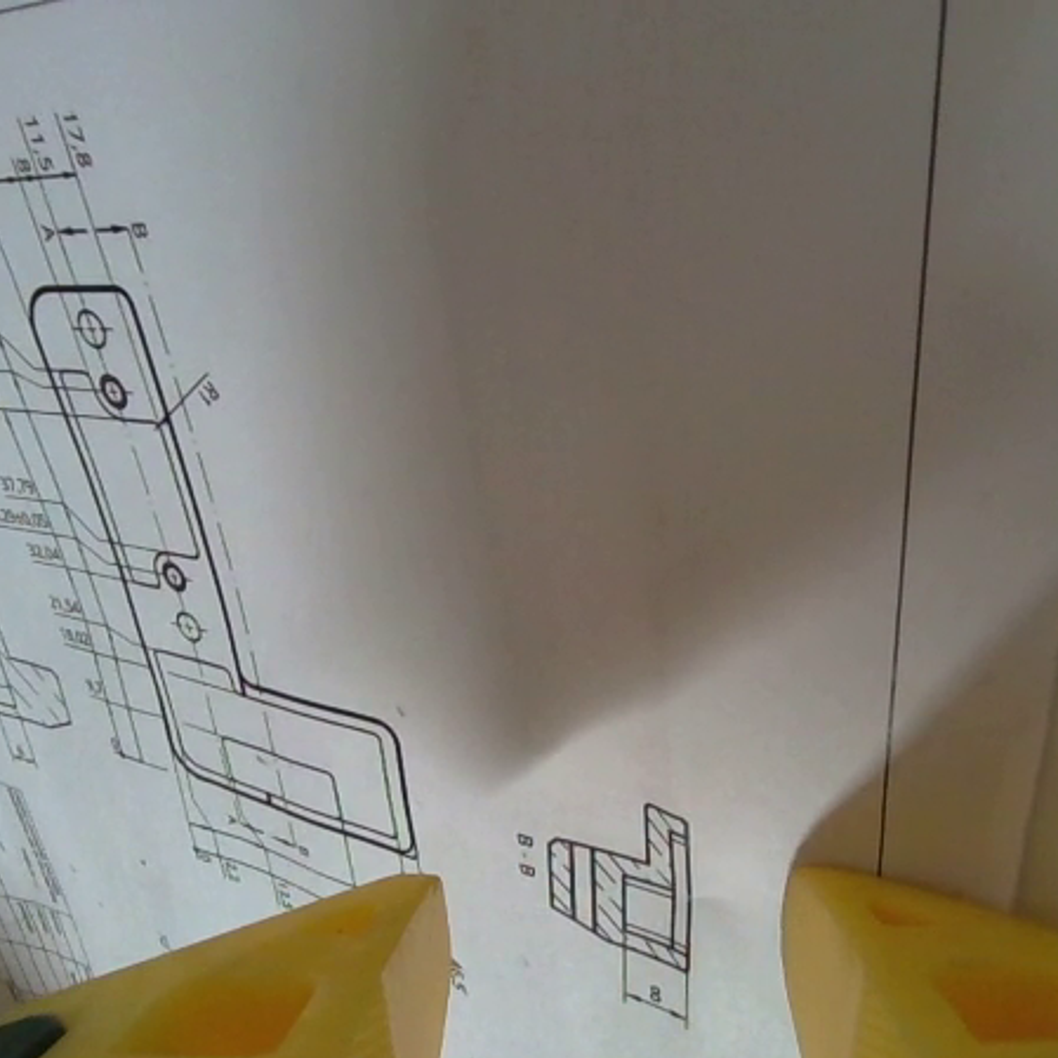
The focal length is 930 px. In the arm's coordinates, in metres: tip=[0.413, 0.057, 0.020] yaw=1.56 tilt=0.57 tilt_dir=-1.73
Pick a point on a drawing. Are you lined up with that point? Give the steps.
Drawing: pixel (632, 901)
Spot straight below the gripper: (649, 882)
Offset right in the image ≈ -0.003 m
Offset up in the image ≈ -0.004 m
Image right, in the arm's axes = (cos(yaw), sin(yaw)) = (cos(1.56), sin(1.56)) = (0.011, 1.000)
Image up, in the arm's axes = (-sin(yaw), cos(yaw)) = (-1.000, 0.011)
Move = offset right × image right + offset up × image up = -0.003 × (0.011, 1.000) + (-0.004) × (-1.000, 0.011) = (0.004, -0.003) m
Target = tip + move = (0.413, 0.057) + (0.004, -0.003) = (0.417, 0.054) m
Length of the move = √(0.004² + (-0.003)²) = 0.005 m
Lined up (within 0.02 m)? 0.005 < 0.02, so yes
